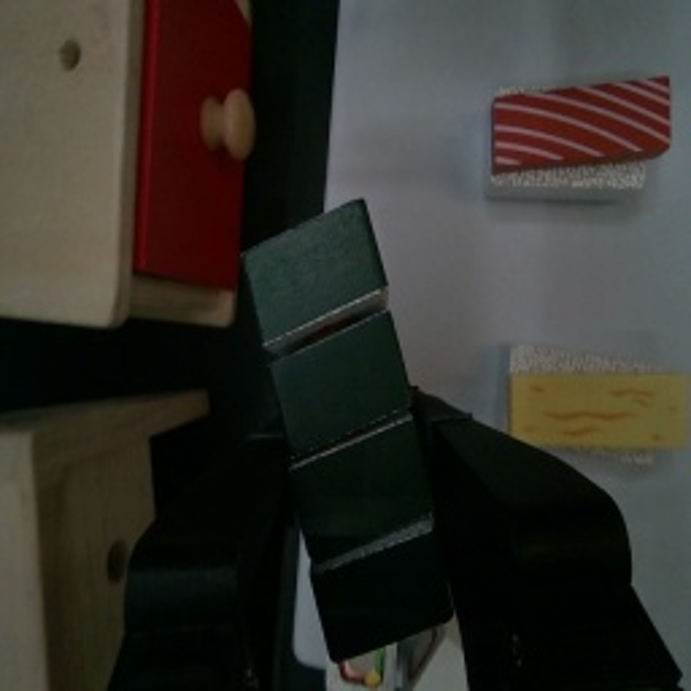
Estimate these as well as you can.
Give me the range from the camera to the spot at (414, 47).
22.9 cm
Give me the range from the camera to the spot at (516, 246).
22.4 cm
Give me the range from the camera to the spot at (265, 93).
26.0 cm
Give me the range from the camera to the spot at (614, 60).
21.9 cm
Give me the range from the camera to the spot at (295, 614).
24.3 cm
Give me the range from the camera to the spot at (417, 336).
22.8 cm
